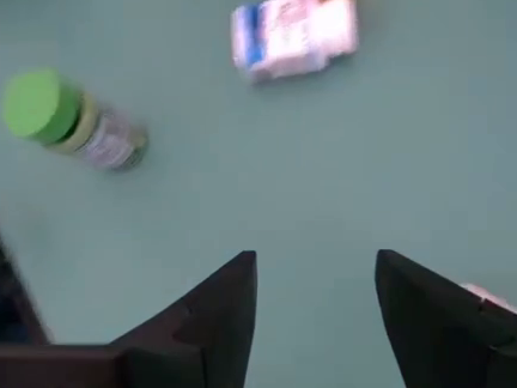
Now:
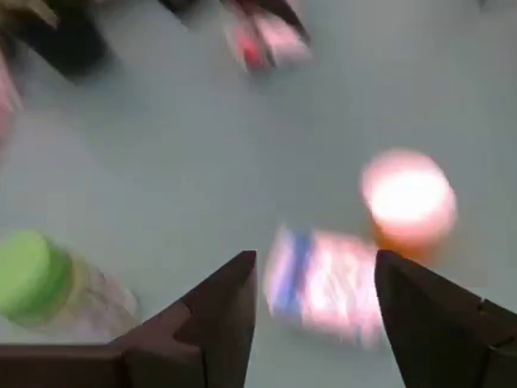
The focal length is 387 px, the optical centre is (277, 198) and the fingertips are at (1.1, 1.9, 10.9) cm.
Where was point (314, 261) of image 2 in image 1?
[264, 15]
